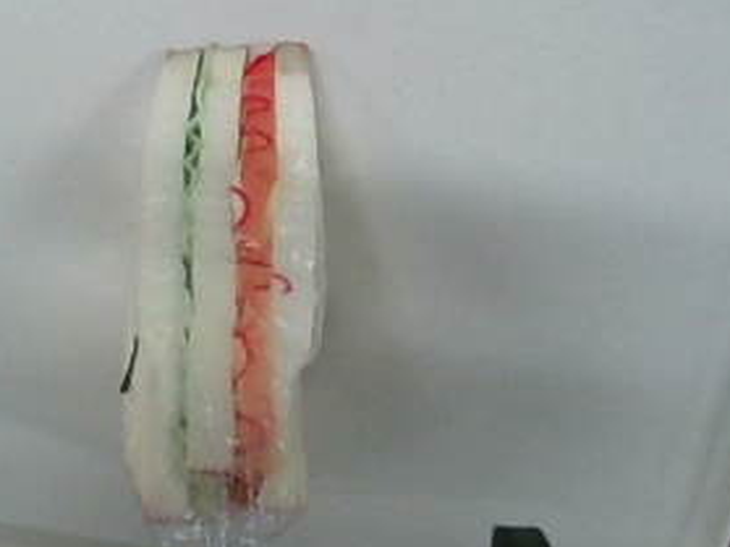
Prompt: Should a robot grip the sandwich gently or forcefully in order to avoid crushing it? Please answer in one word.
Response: Gently

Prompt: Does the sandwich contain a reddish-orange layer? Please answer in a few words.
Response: Yes, it does.

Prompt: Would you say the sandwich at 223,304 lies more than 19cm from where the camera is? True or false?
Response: True

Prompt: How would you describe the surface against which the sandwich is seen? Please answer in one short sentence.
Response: The surface is plain and pale grey or off-white.

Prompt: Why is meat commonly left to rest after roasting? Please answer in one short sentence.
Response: Resting helps the meat retain its juices when it is carved.

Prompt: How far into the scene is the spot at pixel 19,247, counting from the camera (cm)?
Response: About 33.2cm

